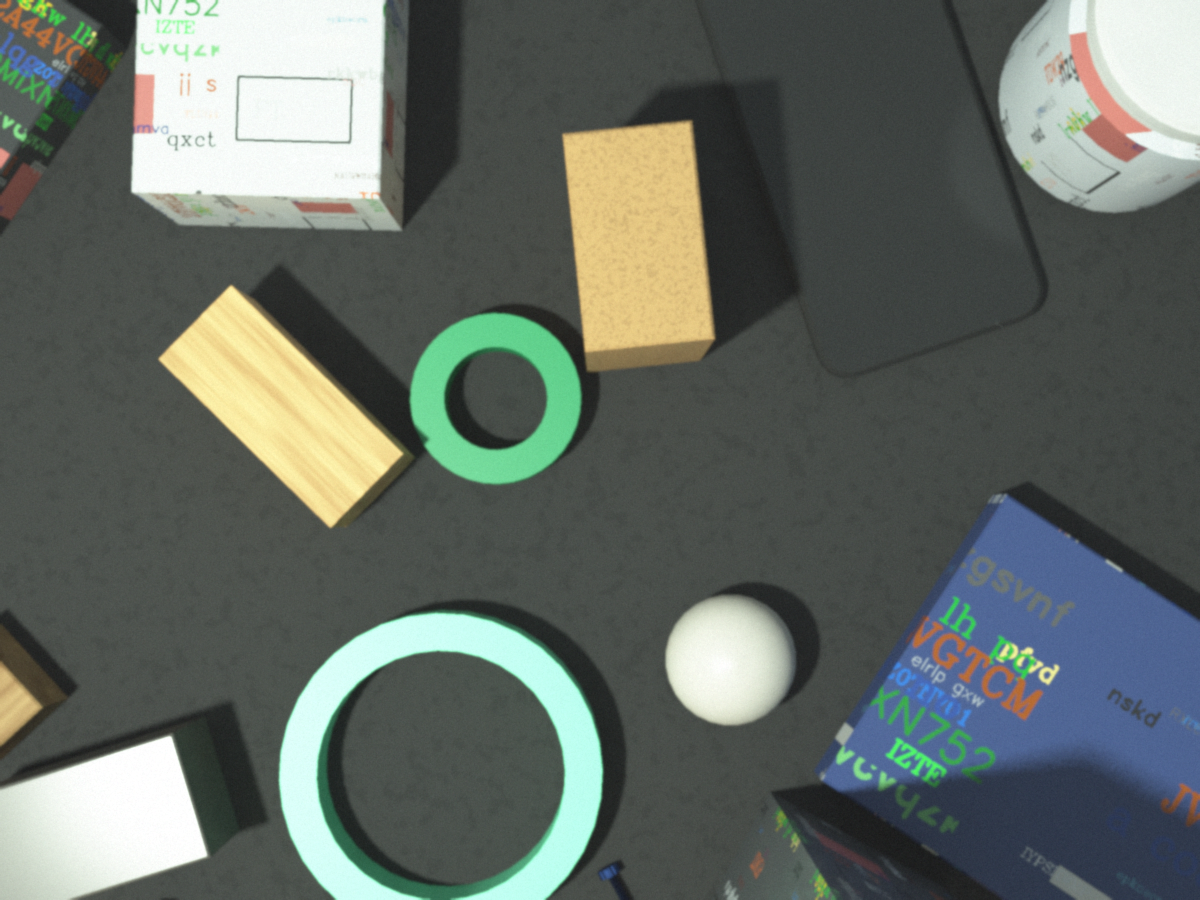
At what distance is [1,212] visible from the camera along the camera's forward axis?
2.163 ft

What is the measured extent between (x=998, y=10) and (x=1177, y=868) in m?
0.274

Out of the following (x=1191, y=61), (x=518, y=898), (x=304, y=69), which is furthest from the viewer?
(x=518, y=898)

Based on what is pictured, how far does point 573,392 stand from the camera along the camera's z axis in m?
0.652

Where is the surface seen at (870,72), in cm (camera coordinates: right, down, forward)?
(8.5, -11.9, 66.6)

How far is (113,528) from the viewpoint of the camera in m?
0.670

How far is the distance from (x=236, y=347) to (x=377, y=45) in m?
0.099

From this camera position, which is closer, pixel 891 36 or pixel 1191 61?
pixel 1191 61

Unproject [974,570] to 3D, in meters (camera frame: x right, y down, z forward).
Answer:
(0.114, 0.037, 0.645)

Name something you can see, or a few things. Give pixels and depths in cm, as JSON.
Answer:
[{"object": "ball", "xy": [730, 659], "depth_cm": 62.9}]

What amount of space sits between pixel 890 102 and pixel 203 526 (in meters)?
0.255

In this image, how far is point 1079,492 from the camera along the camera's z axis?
0.670 metres

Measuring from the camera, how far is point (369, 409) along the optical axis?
671mm

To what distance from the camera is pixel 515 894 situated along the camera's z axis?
25.30 inches

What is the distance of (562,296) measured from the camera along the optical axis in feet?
2.204

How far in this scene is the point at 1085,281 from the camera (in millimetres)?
672

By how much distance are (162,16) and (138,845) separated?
23.9cm
